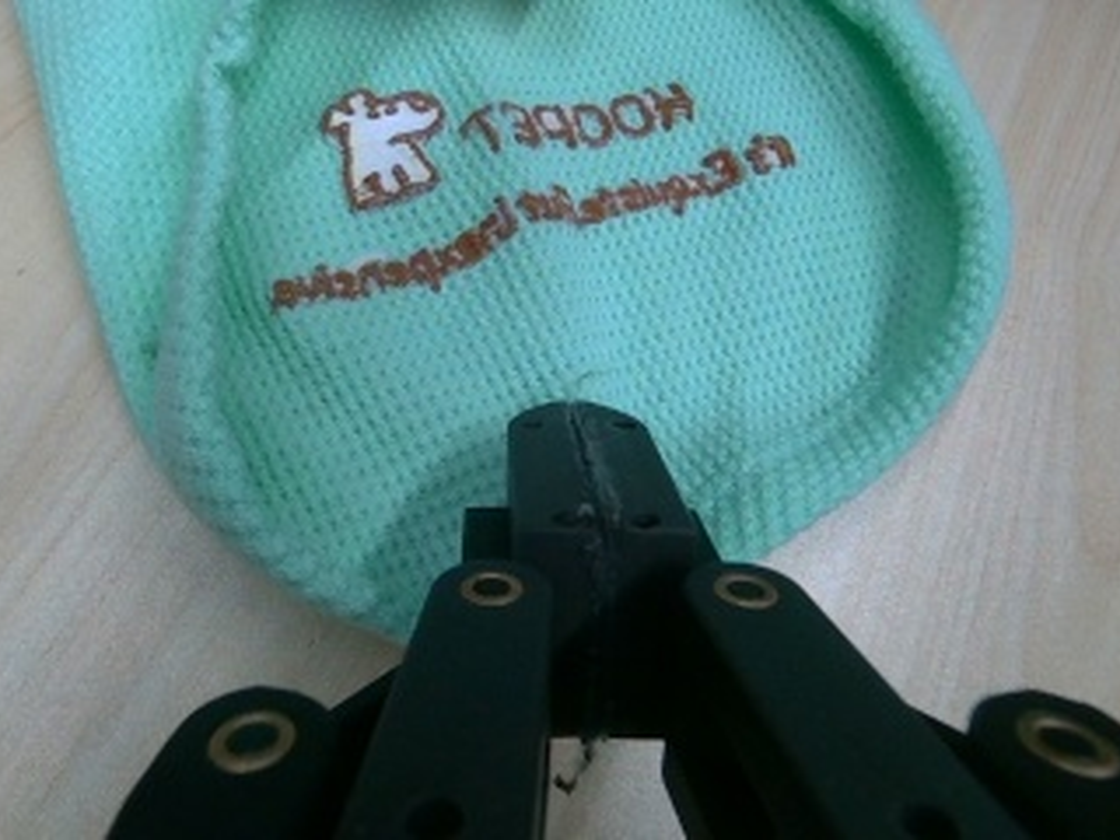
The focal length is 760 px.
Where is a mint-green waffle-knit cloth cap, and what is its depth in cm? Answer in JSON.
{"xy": [449, 211], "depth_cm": 12.4}
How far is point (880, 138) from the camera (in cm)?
14.1
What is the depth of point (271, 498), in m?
0.103
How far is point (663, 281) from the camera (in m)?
0.126
